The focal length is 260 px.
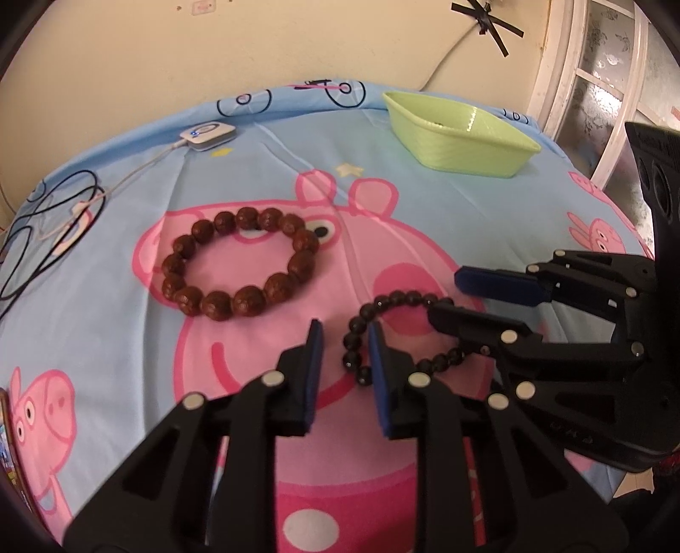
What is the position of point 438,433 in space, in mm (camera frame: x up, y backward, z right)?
(-43, -56, 25)

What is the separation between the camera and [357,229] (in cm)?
18.1

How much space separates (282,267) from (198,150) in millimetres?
234

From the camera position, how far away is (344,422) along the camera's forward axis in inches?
4.03

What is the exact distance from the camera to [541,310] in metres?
0.143

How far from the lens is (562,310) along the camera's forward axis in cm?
14.4

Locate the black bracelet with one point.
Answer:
[357, 334]

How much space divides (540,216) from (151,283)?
35.5cm

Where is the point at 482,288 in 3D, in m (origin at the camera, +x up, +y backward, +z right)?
(-0.011, -0.139, 0.082)

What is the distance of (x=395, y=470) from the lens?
0.088 metres

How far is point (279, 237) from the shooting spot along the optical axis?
0.173 metres

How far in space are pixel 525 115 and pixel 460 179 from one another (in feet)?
1.643

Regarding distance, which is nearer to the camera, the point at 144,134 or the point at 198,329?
the point at 198,329

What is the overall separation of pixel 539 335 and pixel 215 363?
0.150m

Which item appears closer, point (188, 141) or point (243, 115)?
point (188, 141)

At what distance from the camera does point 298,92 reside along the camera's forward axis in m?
0.322

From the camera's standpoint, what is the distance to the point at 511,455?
0.044m
